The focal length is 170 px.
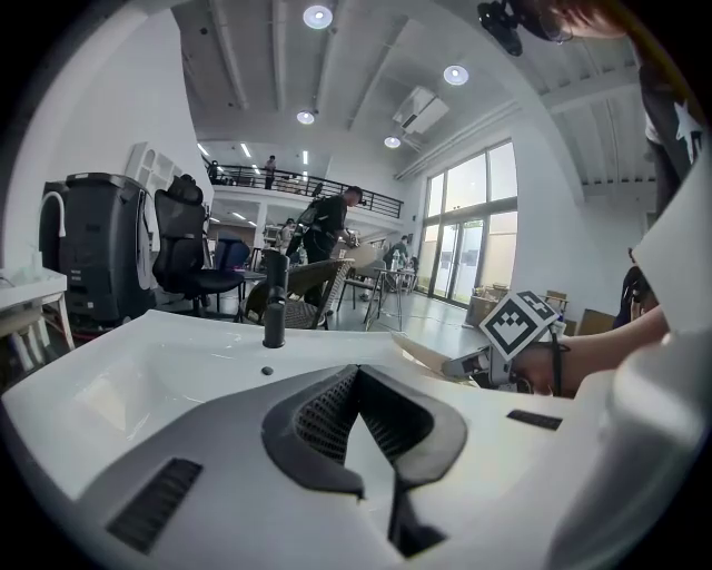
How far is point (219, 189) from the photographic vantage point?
4273mm

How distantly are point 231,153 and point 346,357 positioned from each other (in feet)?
25.61

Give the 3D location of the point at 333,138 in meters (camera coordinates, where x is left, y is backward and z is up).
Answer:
(0.750, -4.885, 5.216)

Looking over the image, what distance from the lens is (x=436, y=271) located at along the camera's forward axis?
189.52 inches

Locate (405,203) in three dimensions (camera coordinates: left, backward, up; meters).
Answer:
(-1.983, -6.017, 3.161)

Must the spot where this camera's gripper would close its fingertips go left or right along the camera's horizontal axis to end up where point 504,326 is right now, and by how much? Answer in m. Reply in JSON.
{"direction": "right", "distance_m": 0.180}

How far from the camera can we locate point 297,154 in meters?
4.97

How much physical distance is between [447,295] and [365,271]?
10.540 feet

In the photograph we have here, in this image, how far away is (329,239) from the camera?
5.980 feet

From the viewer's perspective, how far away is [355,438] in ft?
0.52

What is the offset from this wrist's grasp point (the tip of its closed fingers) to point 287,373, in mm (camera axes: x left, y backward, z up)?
(117, -138, -92)

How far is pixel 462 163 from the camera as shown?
3868 millimetres

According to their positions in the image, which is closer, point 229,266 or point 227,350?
point 227,350

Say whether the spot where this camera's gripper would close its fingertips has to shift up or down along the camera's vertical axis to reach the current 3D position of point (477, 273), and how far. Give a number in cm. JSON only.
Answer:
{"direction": "up", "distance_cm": 32.1}

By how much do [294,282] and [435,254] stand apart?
5.18m

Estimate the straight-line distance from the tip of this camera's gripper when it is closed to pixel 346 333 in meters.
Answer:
0.31

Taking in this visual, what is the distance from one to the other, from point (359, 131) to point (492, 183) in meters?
4.68

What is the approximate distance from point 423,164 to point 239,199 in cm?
625.5

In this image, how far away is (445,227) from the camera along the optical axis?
460.0 centimetres

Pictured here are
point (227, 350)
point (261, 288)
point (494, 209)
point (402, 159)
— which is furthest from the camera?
point (402, 159)

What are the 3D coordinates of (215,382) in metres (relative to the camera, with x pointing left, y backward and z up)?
(0.197, -0.179, -0.139)

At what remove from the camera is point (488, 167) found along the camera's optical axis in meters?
3.04

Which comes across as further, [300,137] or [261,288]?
[300,137]

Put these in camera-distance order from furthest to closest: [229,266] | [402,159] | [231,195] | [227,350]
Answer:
[402,159]
[231,195]
[229,266]
[227,350]

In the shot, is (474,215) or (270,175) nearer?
(474,215)

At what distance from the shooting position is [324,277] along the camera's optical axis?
591mm

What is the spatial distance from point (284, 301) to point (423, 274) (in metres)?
5.59
